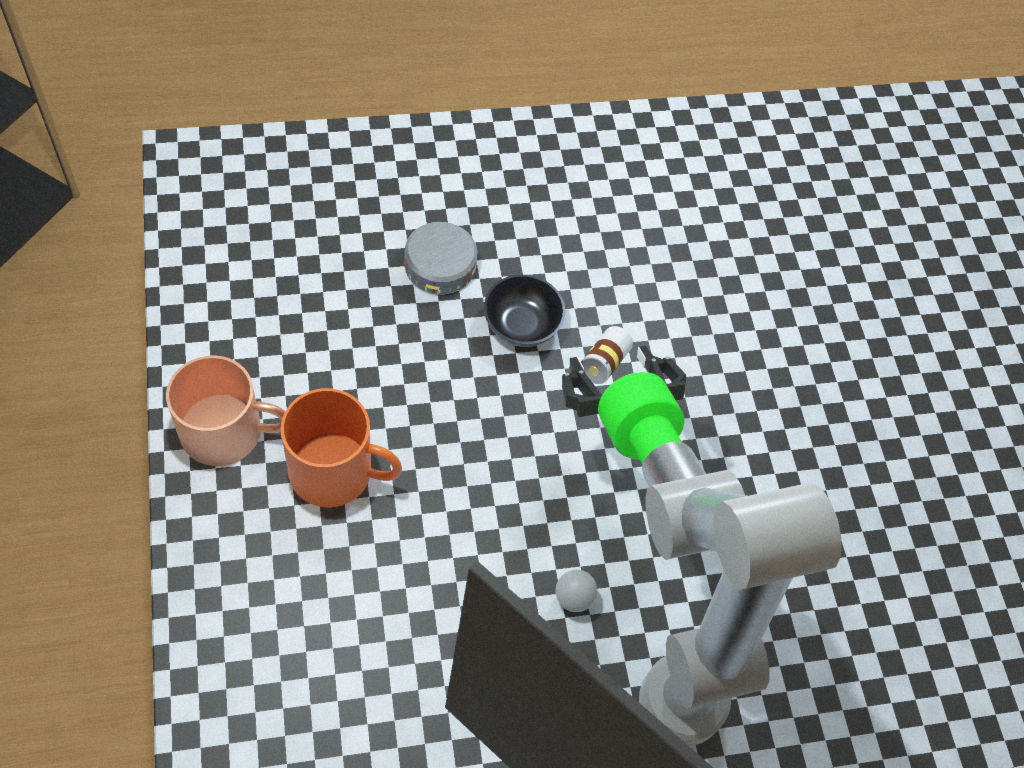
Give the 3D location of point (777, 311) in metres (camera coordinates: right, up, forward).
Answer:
(0.319, 0.087, 1.433)

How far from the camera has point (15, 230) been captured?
2.240m

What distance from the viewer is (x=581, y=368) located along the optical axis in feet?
3.938

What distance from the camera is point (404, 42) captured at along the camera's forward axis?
257.8 cm

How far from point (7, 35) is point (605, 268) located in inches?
65.86

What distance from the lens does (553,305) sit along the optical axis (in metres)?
1.388

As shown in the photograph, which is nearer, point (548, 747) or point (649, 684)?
point (548, 747)

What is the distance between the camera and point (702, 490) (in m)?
1.013

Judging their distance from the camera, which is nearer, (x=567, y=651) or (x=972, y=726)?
(x=567, y=651)

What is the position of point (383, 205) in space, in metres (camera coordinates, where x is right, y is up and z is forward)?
(-0.157, 0.218, 1.456)

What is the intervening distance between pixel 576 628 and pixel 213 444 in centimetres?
41.8

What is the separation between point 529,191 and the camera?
1.486 metres

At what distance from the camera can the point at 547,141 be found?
5.010ft

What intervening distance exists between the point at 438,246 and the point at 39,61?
4.858ft

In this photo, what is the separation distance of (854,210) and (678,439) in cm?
57.2

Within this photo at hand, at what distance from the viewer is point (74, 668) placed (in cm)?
188.2

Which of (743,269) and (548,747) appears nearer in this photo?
(548,747)

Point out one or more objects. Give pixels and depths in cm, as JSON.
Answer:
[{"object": "can", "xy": [440, 258], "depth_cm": 138.4}, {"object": "mug", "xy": [216, 404], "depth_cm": 130.2}]
